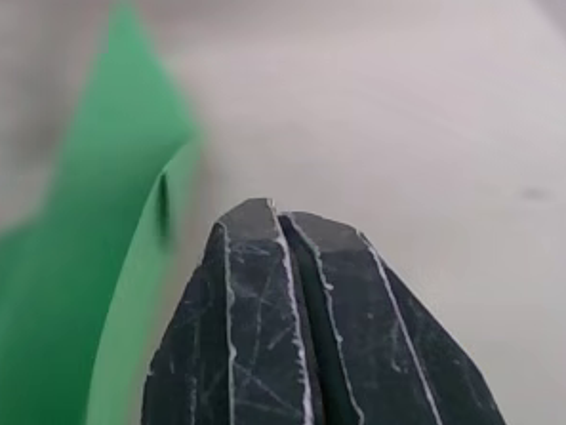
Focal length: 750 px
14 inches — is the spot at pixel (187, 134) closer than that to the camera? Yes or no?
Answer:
yes
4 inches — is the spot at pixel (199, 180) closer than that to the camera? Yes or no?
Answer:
no
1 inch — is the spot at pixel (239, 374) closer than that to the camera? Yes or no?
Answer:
no
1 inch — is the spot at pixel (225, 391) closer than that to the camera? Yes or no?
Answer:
no
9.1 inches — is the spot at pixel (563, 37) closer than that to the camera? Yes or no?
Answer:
no
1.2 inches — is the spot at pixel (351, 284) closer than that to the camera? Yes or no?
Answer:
no
